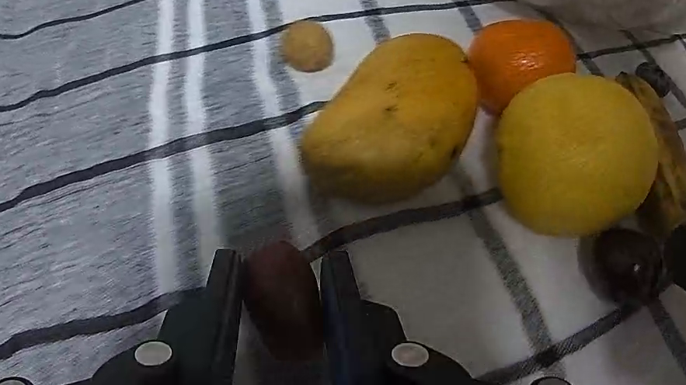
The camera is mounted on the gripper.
### Judging sizes from this photo as if everything were the same distance away, would you overestimate or underestimate the size of the small dark red fruit seen at (x=284, y=310) relative to the orange seen at (x=520, y=64)?
overestimate

### If rows were numbered upward starting from the bottom edge, which of the small dark red fruit seen at (x=284, y=310) or the mango would be in a lower-numbered row?
the small dark red fruit

### Suppose I mirror this picture across its vertical axis. Would the striped cloth seen at (x=69, y=114) then appear on the left or right?
right

### If the arm must grab whichever item is horizontally nearer the left edge of the image, which does it take, the mango or the orange seen at (x=520, y=64)?
the mango

### To slide the orange seen at (x=520, y=64) away from the mango, which way do I push it, left or right, from the camera's view?
right

